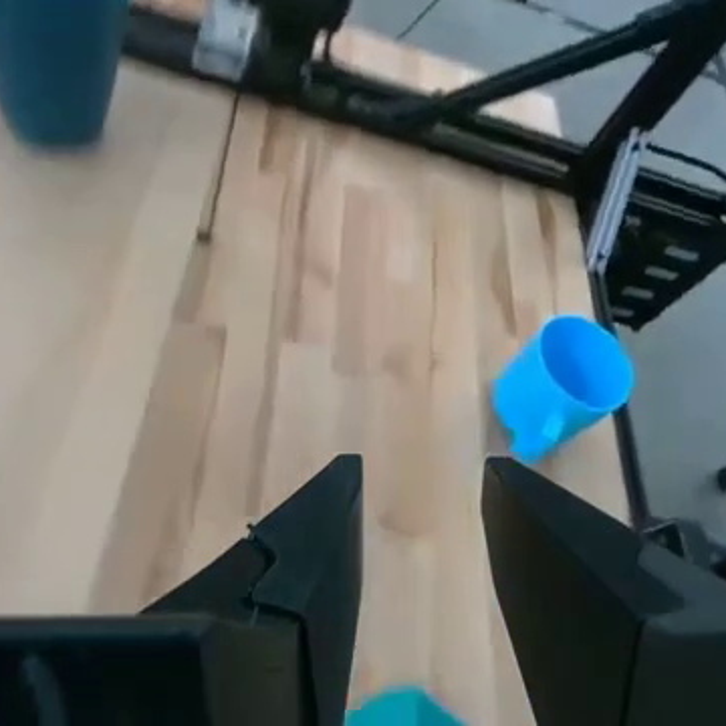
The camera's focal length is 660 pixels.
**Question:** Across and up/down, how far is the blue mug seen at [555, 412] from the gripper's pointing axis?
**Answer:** You'd move 5.2 in right and 5.8 in down.

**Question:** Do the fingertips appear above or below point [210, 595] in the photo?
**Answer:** In the photo, the fingertips are above point [210, 595].

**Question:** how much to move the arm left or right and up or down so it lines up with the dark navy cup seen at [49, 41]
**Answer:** 6.3 in left and 3.8 in up, roughly.

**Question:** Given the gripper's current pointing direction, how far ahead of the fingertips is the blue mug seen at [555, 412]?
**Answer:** The blue mug seen at [555, 412]: 14.3 in.

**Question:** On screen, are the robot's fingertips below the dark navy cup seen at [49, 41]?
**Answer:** Yes.

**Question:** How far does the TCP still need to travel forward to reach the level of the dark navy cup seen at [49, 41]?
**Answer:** 9.5 in ahead.

